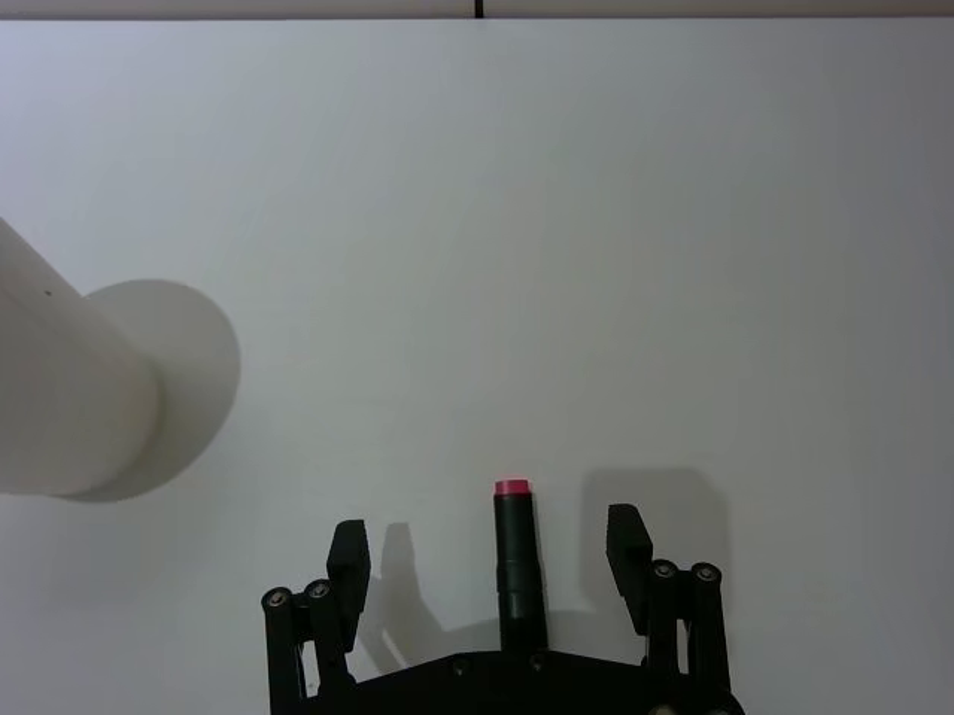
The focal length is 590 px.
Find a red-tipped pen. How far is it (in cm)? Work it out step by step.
Pixel: (510, 566)
Edges: (497, 569), (541, 566)
Apparent size = √((541 - 497)² + (569 - 566)²) = 44 px
Physical size ≈ 1.5 cm
Distance = focal length × physical size / apparent size = 590 × 1.5 / 44 = 20.1 cm
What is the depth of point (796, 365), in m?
0.243
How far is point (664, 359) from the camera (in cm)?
24.3
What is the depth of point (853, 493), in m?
0.227
